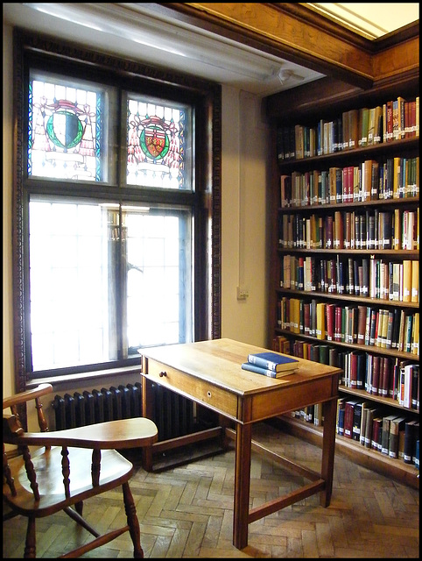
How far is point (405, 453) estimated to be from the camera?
118 inches

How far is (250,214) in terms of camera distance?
396cm

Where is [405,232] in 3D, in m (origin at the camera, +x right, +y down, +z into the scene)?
(1.29, -0.32, 3.07)

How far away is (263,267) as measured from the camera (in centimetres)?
407

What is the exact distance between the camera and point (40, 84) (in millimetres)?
3029

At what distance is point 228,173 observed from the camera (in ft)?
12.4

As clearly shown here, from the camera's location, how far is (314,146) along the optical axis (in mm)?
3666

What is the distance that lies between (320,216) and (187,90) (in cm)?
145

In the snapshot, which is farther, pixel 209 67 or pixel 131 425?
pixel 209 67

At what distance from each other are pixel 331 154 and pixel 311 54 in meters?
1.02

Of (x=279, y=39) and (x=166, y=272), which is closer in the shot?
(x=279, y=39)

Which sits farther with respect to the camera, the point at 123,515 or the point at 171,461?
the point at 171,461

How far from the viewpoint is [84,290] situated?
10.8 ft

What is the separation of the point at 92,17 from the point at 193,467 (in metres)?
2.84

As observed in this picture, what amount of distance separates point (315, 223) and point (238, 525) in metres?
2.28

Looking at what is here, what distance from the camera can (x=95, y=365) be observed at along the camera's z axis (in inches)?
130

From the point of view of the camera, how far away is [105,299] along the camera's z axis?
11.1 feet

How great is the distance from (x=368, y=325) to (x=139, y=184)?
196 centimetres

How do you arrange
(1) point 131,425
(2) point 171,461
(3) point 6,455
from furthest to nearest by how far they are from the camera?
(2) point 171,461
(3) point 6,455
(1) point 131,425

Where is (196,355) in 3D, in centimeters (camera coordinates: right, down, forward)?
(-9, 46, 288)

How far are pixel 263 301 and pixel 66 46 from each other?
2436 mm

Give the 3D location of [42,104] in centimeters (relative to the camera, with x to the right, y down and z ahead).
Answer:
(-110, -114, 303)

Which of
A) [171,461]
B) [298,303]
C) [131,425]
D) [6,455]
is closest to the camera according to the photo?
[131,425]
